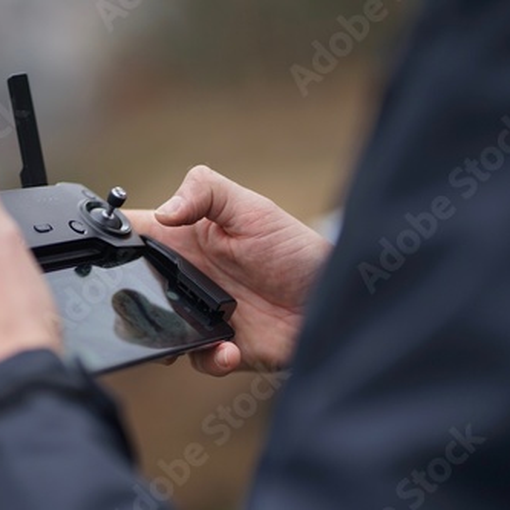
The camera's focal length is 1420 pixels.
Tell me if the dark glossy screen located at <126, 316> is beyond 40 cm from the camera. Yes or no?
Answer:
Yes
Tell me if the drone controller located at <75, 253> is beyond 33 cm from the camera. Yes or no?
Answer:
Yes
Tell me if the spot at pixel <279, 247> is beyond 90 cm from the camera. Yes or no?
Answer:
No
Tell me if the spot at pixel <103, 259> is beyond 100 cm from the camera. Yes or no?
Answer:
No
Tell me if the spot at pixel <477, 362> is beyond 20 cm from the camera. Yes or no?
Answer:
Yes
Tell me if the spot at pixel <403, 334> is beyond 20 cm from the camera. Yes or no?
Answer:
Yes
